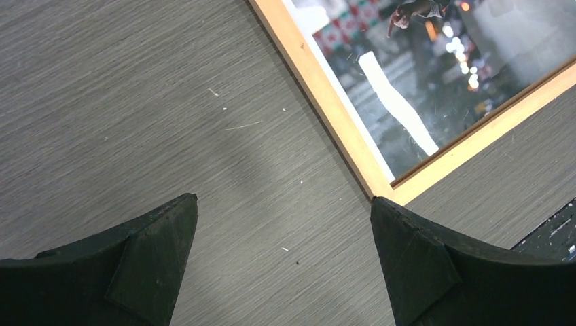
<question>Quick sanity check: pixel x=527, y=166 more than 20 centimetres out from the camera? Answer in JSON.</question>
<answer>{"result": true}</answer>
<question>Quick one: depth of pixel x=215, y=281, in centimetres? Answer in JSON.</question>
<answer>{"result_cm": 28.3}</answer>
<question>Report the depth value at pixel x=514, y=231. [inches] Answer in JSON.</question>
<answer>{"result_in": 13.9}</answer>
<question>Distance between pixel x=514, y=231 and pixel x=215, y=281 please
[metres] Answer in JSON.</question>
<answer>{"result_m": 0.355}</answer>
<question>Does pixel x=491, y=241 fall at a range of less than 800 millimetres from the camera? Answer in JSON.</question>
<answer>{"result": true}</answer>
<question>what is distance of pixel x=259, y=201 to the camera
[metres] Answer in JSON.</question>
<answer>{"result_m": 0.286}</answer>
